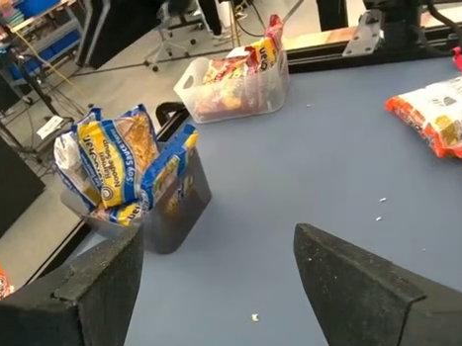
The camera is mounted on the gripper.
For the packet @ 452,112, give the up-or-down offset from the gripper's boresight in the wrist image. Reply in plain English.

Go 9 mm up.

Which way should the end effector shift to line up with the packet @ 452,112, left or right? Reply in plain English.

Easy: right.

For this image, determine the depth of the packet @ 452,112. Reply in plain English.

Depth: 342 mm.

